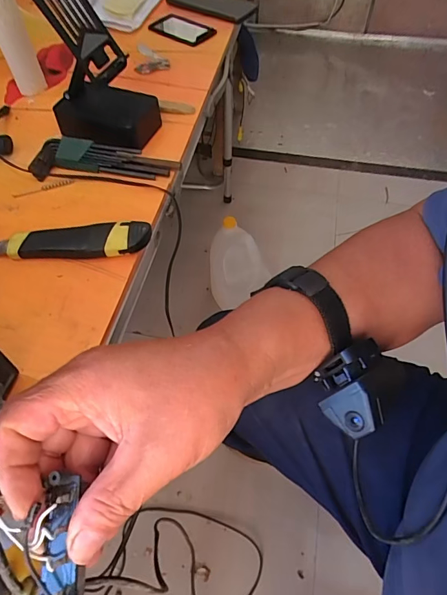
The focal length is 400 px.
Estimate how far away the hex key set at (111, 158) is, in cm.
49.2
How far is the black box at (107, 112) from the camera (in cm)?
52.5
